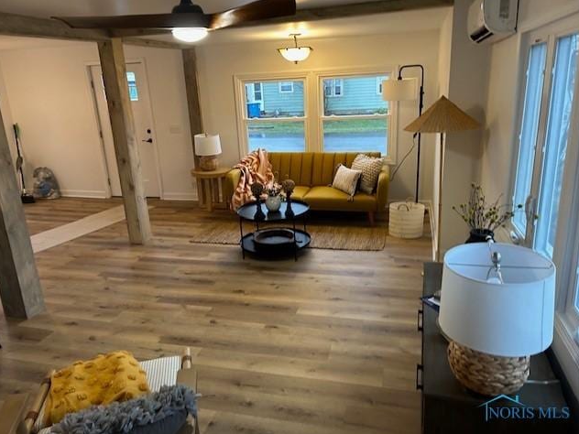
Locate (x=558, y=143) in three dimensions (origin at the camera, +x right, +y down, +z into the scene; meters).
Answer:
(1.18, -0.32, 1.87)

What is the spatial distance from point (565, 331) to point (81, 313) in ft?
10.8

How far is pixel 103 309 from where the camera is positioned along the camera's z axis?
11.4 ft

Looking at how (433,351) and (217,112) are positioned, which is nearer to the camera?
(433,351)

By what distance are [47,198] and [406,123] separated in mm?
5928

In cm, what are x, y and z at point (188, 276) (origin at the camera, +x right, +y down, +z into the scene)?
(-96, 57, 401)

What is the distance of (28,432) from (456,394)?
4.92ft

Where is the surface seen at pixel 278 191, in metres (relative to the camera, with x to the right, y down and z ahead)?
(-0.11, -0.27, 4.50)

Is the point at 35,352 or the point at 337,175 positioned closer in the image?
the point at 35,352

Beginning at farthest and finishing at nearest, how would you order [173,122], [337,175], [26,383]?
[173,122] > [337,175] > [26,383]

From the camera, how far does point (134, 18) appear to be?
202cm

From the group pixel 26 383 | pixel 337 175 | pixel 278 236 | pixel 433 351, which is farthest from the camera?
pixel 337 175

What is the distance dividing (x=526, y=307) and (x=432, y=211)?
411 centimetres

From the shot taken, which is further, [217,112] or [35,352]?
[217,112]

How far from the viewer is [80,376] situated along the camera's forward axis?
1.70 metres

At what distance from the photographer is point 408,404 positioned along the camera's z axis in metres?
2.27

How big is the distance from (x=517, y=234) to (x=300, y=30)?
3.45 m

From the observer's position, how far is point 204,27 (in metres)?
2.07

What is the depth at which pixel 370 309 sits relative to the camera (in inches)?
128

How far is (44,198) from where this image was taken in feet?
23.6

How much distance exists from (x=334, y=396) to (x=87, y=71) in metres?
6.22

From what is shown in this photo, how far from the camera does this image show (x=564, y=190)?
5.08ft

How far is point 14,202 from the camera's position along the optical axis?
322 centimetres
